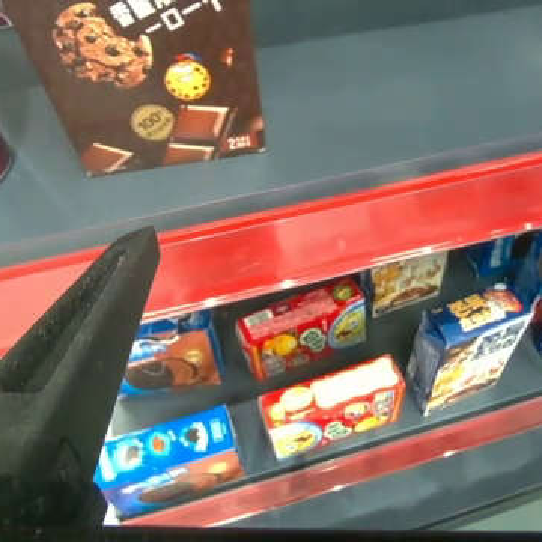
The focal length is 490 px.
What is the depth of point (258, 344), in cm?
58.8
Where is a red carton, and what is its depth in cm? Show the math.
Position in the image: (312, 324)
Edge pixels: (244, 350), (363, 305)
Size in pixels = sqrt((363 - 244)^2 + (350 - 305)^2) = 127 px
True size: about 15.6 cm
Depth = focal length * true size / size in pixels = 490 * 15.6 / 127 = 60.2 cm
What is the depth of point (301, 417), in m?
0.537
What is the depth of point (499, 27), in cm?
34.6
